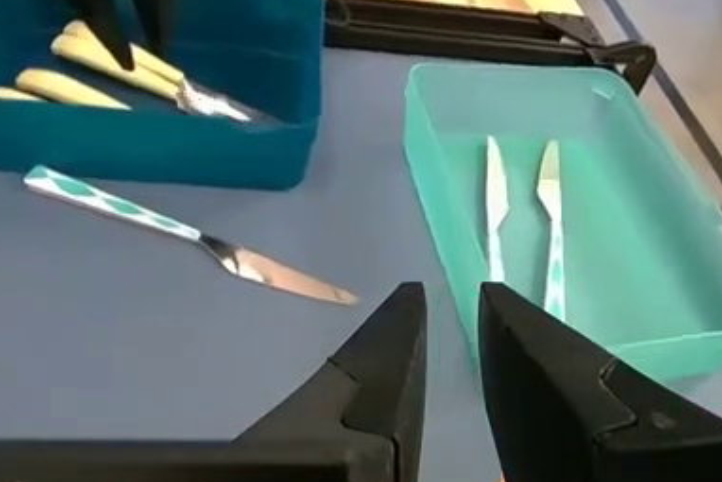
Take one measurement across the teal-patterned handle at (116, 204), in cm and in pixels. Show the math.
True size ≈ 12.1 cm
Edge pixels: (27, 175), (200, 232)
Size in the image = √((200 − 27)² + (232 − 175)²) = 182 px
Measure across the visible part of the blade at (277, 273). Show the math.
True size ≈ 9.6 cm
Edge pixels: (212, 252), (355, 300)
Size in the image = √((355 − 212)² + (300 − 252)²) = 151 px
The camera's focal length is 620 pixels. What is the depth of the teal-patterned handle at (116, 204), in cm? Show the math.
Depth = focal length × true size / size in the image = 620 × 12.1 / 182 = 41.2 cm
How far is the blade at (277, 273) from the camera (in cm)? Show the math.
Depth = focal length × true size / size in the image = 620 × 9.6 / 151 = 39.4 cm
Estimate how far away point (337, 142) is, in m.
0.489
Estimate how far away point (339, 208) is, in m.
0.438
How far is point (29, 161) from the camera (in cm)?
40.1
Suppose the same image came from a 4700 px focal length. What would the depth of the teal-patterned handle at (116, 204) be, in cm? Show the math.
Depth = focal length × true size / size in the image = 4700 × 12.1 / 182 = 312.5 cm
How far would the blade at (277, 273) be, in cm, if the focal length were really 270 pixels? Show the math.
Depth = focal length × true size / size in the image = 270 × 9.6 / 151 = 17.2 cm
